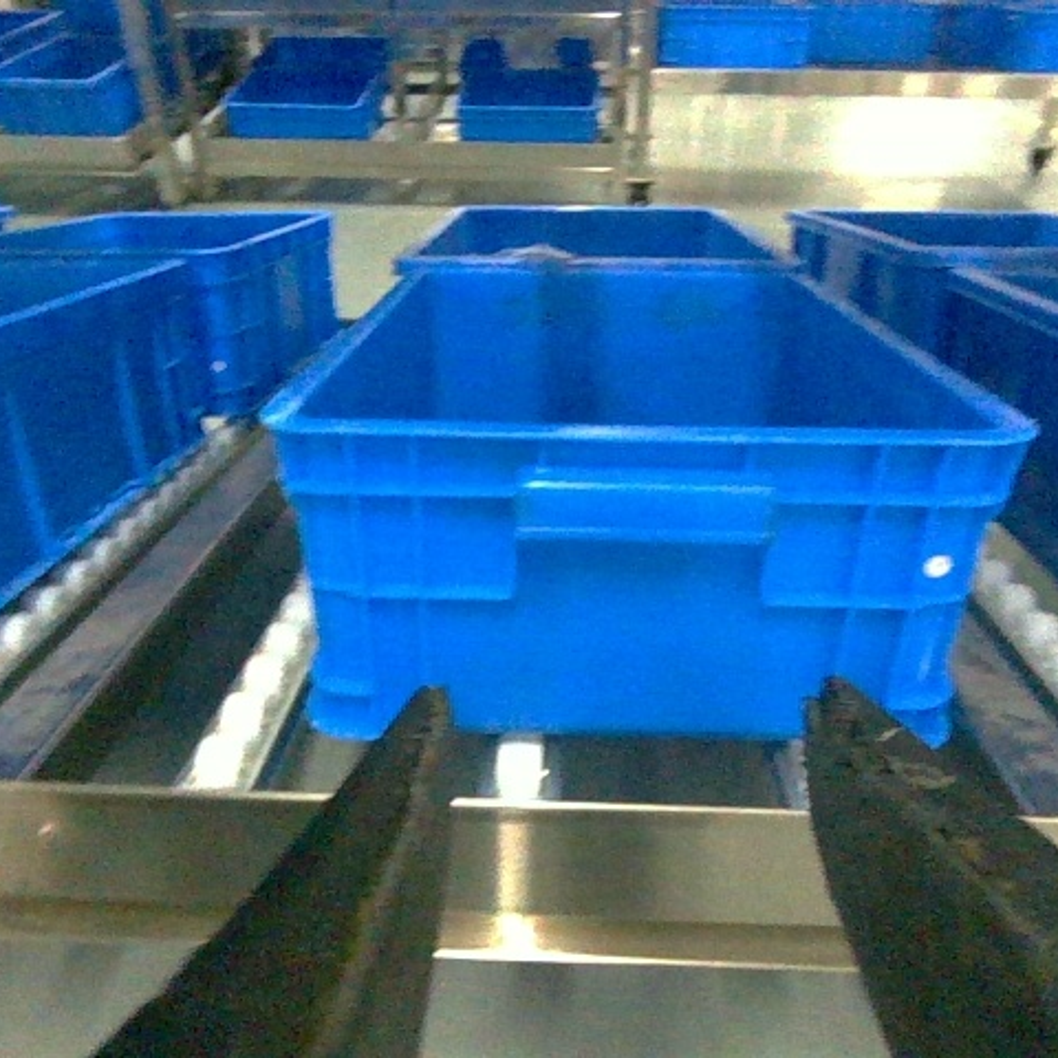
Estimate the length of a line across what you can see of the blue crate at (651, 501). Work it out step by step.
Real size ≈ 29.3 cm
Opposite edges: (293, 500), (1001, 503)
Size in pixels = √((1001 - 293)² + (503 - 500)²) = 708 px
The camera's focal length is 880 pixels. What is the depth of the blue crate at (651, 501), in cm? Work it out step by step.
Distance = focal length · real size / size in pixels = 880 · 29.3 / 708 = 36.4 cm
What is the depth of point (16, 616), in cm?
56.7
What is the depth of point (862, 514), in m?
0.36
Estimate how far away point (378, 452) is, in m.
0.36
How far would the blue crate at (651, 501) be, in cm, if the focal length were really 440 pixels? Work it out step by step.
Distance = focal length · real size / size in pixels = 440 · 29.3 / 708 = 18.2 cm
